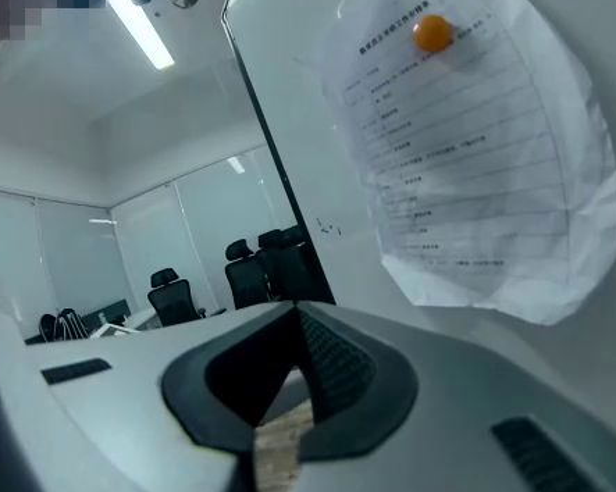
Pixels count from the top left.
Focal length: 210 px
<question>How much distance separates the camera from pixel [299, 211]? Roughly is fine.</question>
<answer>The picture puts pixel [299, 211] at a depth of 0.3m.</answer>
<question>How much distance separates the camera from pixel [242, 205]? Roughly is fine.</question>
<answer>The picture puts pixel [242, 205] at a depth of 2.7m.</answer>
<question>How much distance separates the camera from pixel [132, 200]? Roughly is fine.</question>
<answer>The picture puts pixel [132, 200] at a depth of 2.4m.</answer>
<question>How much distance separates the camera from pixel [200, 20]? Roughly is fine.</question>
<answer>The picture puts pixel [200, 20] at a depth of 1.2m.</answer>
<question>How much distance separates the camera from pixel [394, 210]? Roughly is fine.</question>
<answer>The picture puts pixel [394, 210] at a depth of 0.2m.</answer>
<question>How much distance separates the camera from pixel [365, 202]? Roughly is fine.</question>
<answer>The picture puts pixel [365, 202] at a depth of 0.2m.</answer>
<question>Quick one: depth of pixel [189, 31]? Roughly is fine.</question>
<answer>The z-distance from the camera to pixel [189, 31] is 1.3m.</answer>
